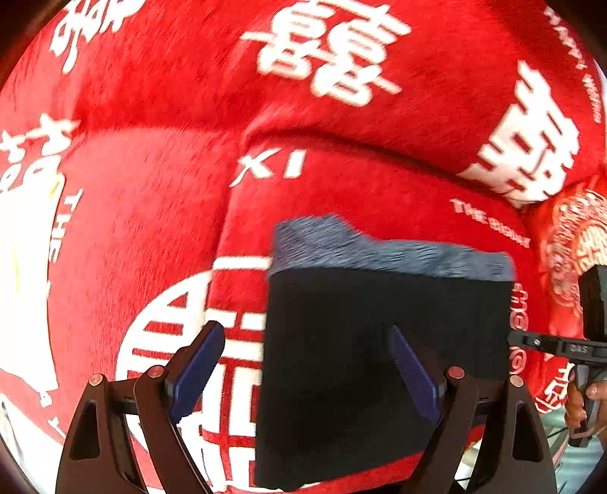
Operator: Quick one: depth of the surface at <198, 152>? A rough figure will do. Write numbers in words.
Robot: twenty-six centimetres
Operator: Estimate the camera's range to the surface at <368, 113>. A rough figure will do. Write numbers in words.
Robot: twenty-five centimetres
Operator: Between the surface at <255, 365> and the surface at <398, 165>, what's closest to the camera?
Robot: the surface at <255, 365>
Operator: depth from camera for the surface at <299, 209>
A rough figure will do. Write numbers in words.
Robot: twenty-four centimetres
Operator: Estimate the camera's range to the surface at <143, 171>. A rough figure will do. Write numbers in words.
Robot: twenty-two centimetres
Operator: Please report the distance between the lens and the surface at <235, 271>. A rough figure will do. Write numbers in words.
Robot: twenty-one centimetres
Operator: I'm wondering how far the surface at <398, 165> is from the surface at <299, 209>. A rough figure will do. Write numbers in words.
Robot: seventeen centimetres
